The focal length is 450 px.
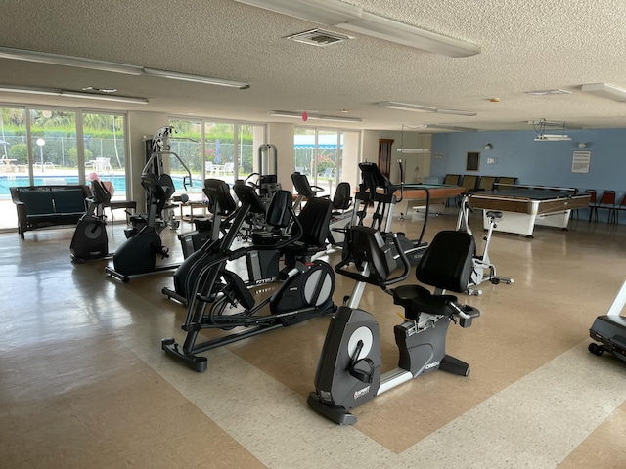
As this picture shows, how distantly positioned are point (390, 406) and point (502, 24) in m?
2.53

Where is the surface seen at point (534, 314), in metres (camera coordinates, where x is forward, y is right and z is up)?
(4.69, 2.31, -0.83)

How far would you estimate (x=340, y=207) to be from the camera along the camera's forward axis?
8.01 metres

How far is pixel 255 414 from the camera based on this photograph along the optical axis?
2.78m

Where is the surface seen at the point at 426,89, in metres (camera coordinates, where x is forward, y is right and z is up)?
(5.57, 1.41, 1.80)

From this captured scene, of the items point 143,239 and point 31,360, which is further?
point 143,239

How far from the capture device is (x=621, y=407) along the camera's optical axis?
2.96m

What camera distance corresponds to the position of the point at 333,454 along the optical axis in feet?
7.95

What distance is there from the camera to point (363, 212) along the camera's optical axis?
22.4 feet

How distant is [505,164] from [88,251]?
11885 millimetres

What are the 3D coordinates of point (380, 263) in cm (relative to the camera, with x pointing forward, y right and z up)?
(277, 41, -18)

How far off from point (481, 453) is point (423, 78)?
372cm

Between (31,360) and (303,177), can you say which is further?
(303,177)

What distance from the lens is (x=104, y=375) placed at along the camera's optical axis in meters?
3.21

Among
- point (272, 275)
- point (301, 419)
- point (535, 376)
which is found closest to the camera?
point (301, 419)

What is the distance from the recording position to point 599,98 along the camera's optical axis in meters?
5.80

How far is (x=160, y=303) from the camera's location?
475cm

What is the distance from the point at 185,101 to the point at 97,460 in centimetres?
638

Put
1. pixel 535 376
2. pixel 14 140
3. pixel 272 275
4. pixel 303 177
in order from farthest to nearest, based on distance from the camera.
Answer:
pixel 14 140 → pixel 303 177 → pixel 272 275 → pixel 535 376

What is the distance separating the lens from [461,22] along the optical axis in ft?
9.32

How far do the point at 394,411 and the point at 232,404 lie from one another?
1036mm

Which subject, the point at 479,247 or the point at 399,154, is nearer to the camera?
the point at 479,247

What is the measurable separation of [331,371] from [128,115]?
29.8ft
